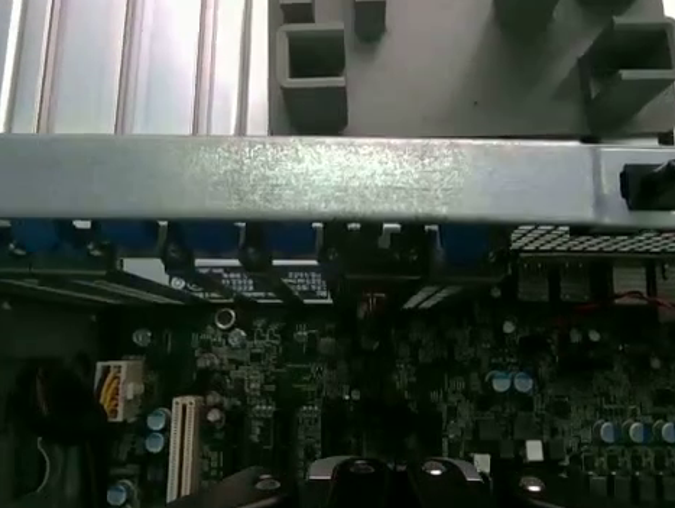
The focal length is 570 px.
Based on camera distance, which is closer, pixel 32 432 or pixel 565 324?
pixel 32 432

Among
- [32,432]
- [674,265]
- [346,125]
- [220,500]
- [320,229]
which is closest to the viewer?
[220,500]

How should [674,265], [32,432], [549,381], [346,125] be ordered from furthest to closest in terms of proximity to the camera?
[346,125] → [549,381] → [674,265] → [32,432]

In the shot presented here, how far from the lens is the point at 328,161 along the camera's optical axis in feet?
0.353

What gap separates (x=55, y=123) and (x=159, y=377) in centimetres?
14.5

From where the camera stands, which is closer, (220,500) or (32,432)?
(220,500)

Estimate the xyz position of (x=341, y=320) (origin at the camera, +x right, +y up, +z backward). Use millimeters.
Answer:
(2, -29, -253)

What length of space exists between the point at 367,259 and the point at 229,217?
0.049 meters

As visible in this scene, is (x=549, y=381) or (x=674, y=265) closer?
(x=674, y=265)

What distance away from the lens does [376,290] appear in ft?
0.577

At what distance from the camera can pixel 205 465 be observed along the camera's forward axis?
0.243 metres

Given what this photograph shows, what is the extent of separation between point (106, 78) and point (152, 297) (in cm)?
14.4

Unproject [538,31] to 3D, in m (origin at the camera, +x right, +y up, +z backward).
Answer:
(0.105, 0.116, -0.291)

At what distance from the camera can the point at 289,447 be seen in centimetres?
24.4

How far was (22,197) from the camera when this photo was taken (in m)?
0.108

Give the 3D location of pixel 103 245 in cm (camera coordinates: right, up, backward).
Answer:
(-6.0, 0.2, -14.8)

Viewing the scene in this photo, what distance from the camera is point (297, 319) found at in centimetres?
25.4

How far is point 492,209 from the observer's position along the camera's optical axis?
0.347 ft

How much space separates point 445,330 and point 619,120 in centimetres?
14.1

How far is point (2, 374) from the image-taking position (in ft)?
0.602

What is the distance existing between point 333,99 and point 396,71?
0.051 m

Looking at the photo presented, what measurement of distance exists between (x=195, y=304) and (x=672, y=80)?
233mm

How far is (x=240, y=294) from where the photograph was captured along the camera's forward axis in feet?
0.713
